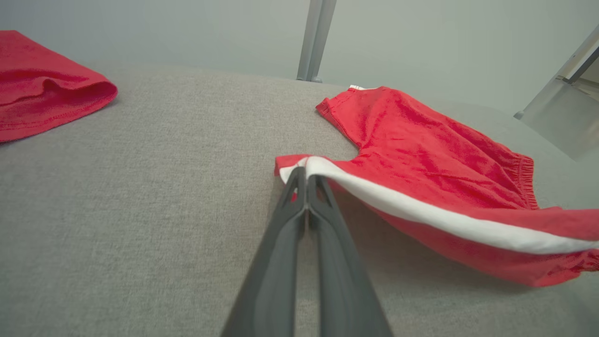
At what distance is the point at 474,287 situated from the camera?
0.195 m

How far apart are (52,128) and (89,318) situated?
20.3 centimetres

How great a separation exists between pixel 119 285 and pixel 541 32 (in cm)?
123.4

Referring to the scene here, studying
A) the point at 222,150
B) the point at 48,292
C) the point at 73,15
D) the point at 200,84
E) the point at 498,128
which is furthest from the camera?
the point at 73,15

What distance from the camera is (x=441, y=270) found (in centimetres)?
19.8

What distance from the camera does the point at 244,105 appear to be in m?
0.312

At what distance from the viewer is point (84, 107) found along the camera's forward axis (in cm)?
24.9

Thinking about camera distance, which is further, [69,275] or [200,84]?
[200,84]

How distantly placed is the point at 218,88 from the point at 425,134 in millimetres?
300

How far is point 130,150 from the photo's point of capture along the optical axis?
0.728 feet

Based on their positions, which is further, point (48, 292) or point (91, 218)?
point (91, 218)

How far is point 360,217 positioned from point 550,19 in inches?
41.59

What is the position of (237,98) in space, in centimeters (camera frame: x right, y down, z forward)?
(-8.7, -8.7, 32.3)

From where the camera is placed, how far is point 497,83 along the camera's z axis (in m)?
0.860

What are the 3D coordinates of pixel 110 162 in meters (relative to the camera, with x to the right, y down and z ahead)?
(-0.175, 0.002, 0.208)

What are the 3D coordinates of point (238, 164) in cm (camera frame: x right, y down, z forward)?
(-6.1, 0.4, 23.3)

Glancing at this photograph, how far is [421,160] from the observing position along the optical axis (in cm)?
28.2

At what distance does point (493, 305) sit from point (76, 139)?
1.370ft

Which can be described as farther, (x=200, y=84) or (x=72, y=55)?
(x=72, y=55)

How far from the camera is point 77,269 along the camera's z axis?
0.148 meters

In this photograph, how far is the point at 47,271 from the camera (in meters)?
0.143

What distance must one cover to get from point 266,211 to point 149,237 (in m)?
0.091

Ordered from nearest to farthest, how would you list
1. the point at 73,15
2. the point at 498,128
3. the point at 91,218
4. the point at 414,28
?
1. the point at 91,218
2. the point at 498,128
3. the point at 73,15
4. the point at 414,28
